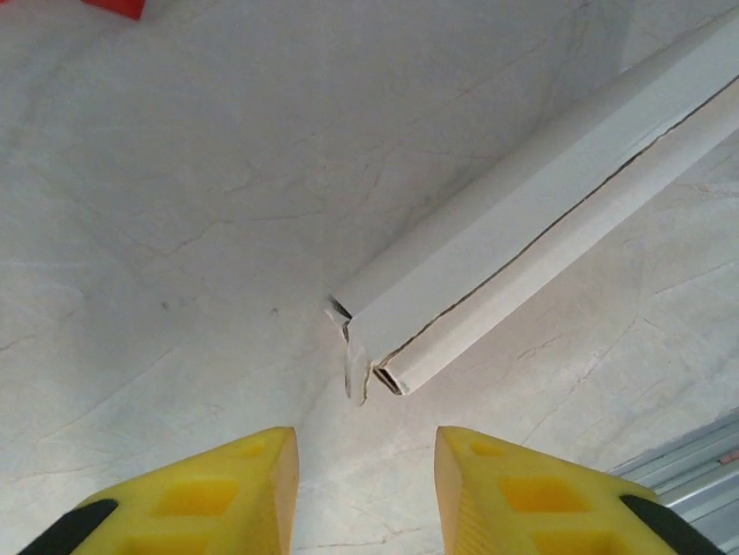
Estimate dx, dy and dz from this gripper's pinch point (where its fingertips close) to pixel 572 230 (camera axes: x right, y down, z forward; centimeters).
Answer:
(6.8, -5.1, 5.6)

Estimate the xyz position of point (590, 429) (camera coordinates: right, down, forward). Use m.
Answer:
(0.144, 0.095, 0.284)

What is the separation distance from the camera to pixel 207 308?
0.256m

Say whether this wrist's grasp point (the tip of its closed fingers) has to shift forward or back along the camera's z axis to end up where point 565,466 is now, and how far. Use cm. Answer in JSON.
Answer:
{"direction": "back", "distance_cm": 2.1}

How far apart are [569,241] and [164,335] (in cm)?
21.2

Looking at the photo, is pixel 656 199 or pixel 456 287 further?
pixel 656 199

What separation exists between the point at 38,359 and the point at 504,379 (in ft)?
0.874

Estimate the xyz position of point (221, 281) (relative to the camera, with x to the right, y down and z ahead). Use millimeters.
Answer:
(-80, 1, 257)

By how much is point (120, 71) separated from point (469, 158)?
0.204 metres

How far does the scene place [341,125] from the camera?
263 mm

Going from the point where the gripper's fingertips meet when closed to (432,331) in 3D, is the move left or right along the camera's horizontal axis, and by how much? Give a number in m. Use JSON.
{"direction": "right", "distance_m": 0.021}

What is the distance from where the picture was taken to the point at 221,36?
0.836ft

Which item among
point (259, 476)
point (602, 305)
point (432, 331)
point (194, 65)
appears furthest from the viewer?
point (602, 305)

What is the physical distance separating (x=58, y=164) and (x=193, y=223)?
79 mm

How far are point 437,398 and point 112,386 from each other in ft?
0.608

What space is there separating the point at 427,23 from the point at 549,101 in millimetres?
88

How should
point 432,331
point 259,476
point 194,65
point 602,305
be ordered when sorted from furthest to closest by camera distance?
point 602,305, point 194,65, point 432,331, point 259,476

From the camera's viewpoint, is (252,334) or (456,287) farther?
(252,334)

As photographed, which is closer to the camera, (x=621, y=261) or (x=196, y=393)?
(x=196, y=393)

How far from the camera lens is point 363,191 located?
26.5cm

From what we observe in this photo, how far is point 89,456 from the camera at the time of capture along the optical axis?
0.249 metres

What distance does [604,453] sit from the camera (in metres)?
0.285

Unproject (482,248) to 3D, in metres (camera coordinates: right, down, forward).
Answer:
(0.039, -0.010, 0.148)

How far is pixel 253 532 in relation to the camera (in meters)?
0.061

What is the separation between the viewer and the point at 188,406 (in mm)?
255

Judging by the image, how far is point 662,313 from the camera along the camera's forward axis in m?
0.289

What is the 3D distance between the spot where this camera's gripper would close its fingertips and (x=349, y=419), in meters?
0.180
